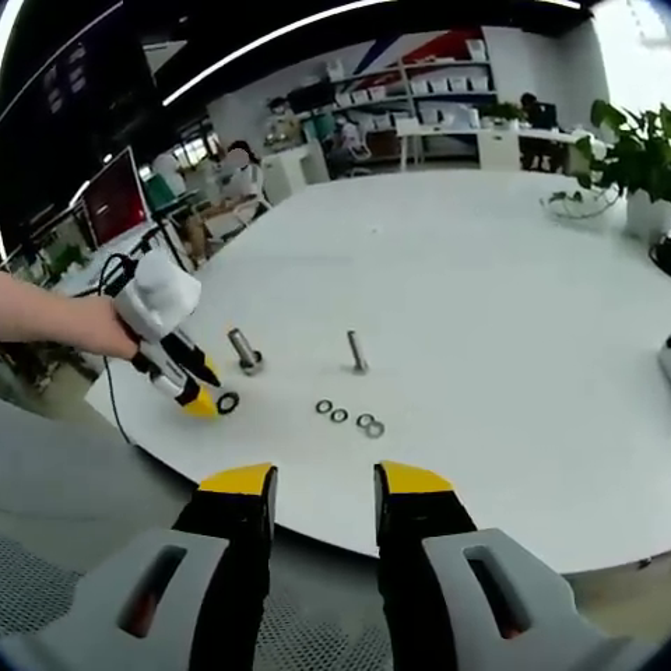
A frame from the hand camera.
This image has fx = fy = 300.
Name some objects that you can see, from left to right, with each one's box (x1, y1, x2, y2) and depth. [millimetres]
1. black ring: [217, 391, 240, 415], 376 mm
2. metal bolt: [228, 329, 263, 375], 394 mm
3. white desk: [263, 141, 330, 205], 3448 mm
4. metal bolt: [347, 330, 368, 375], 342 mm
5. white desk: [397, 124, 604, 172], 1939 mm

